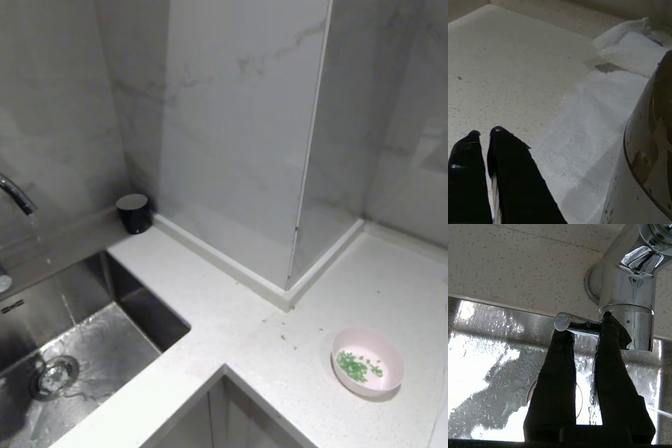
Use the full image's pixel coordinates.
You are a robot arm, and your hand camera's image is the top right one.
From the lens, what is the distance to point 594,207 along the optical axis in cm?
41.7

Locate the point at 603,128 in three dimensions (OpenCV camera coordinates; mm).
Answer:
(43, 19, 509)

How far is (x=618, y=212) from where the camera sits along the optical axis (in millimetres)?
266

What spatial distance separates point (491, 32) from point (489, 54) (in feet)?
0.213

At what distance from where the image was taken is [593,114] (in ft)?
1.731

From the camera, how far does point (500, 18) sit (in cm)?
73.3

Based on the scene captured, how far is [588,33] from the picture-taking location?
0.702 meters

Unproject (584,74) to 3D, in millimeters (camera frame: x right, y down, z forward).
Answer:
(27, -48, 615)

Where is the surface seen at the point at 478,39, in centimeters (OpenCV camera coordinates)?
(-12.4, -11.0, 67.1)

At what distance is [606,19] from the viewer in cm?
69.1

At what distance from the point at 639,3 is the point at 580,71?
0.132 m

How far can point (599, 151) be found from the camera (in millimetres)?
481

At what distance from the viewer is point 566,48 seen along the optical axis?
66.9 cm

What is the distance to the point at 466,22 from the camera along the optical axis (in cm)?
71.4

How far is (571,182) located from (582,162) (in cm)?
3.1
